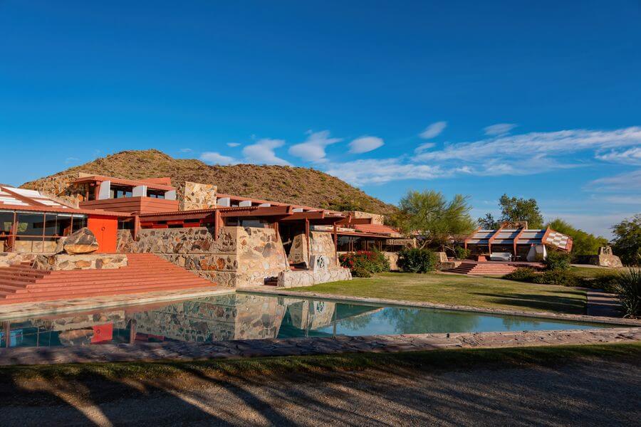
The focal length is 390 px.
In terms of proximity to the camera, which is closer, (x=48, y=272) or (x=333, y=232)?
(x=48, y=272)

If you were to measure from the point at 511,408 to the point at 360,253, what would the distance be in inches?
840

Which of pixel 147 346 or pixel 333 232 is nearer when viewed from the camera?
pixel 147 346

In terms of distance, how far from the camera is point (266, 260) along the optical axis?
754 inches

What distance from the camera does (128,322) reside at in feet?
33.6

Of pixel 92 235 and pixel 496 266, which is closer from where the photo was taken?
pixel 92 235

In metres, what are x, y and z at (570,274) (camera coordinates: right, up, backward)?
(14.45, -3.52, -22.52)

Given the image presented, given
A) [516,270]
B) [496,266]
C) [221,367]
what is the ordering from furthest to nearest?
[496,266], [516,270], [221,367]

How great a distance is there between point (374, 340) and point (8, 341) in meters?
7.53

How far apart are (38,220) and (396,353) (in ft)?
70.2

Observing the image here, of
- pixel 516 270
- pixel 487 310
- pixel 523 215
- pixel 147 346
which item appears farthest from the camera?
pixel 523 215

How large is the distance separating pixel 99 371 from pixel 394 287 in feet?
46.6

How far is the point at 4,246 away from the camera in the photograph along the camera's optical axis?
61.3 ft

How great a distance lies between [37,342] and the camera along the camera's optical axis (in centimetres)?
802

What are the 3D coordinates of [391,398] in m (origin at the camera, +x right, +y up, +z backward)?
(0.81, -2.13, -4.46)

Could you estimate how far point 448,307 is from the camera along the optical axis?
482 inches

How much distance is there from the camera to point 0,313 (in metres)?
10.1

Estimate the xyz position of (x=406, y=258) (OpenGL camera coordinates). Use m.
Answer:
(6.29, -3.32, -28.53)

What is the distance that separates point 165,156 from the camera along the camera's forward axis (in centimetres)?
6725

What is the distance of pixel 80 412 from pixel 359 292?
1230 centimetres

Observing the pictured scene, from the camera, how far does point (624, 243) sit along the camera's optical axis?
1503 inches

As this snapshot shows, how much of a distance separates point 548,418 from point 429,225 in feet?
121

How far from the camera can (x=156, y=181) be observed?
98.2 feet
